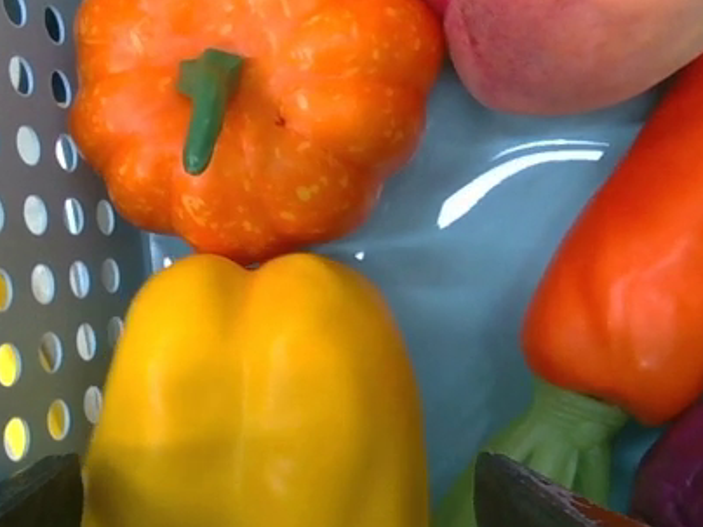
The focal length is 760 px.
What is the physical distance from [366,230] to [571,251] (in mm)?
54

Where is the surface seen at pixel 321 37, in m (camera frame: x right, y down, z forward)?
(-0.006, -0.043, 0.146)

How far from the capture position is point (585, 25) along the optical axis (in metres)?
0.128

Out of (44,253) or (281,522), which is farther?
(44,253)

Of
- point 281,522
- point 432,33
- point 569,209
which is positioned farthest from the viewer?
point 569,209

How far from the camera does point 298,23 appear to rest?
147 mm

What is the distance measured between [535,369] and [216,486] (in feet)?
0.259

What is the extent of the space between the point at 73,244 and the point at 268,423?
68 millimetres

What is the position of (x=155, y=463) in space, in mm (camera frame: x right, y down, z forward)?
(-36, 36, 133)

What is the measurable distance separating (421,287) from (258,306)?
6.7 cm

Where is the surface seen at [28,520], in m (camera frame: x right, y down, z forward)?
(-0.047, 0.038, 0.106)

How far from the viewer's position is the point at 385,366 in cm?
14.6

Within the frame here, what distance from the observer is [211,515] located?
0.135m

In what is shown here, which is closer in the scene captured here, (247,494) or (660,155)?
(247,494)

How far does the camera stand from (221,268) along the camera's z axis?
14.8 cm

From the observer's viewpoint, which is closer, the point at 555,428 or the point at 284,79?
the point at 284,79

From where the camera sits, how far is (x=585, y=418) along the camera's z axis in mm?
172

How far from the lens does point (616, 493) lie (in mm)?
191

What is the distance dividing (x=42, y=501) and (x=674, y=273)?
0.126 m

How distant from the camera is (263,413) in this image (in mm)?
136

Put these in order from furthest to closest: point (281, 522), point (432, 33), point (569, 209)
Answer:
1. point (569, 209)
2. point (432, 33)
3. point (281, 522)

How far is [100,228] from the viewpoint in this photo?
18.2 centimetres

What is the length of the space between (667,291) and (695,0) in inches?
2.23
